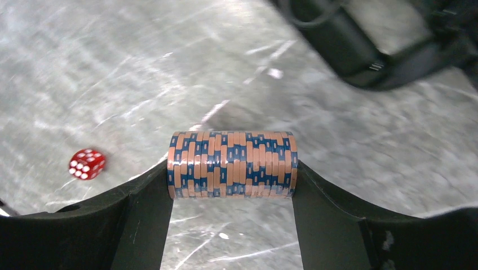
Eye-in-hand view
Measured across, the red die at pixel x=87, y=162 comes to 2.2 centimetres.
In camera coordinates, the red die at pixel x=87, y=162 has a depth of 18.0 centimetres.
